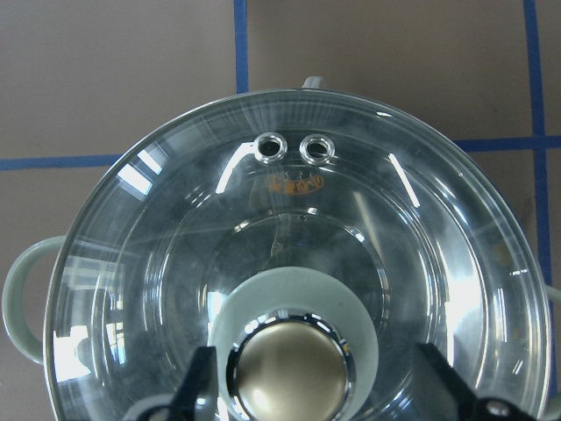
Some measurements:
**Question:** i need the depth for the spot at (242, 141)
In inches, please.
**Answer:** 8.1 inches.

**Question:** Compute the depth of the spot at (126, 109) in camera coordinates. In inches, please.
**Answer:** 13.3 inches.

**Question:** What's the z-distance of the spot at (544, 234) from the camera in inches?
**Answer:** 12.8 inches.

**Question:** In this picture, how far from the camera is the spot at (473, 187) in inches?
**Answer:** 7.4 inches.

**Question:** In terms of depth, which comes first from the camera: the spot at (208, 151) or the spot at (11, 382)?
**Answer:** The spot at (208, 151).

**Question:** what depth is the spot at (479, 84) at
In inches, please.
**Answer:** 13.0 inches.

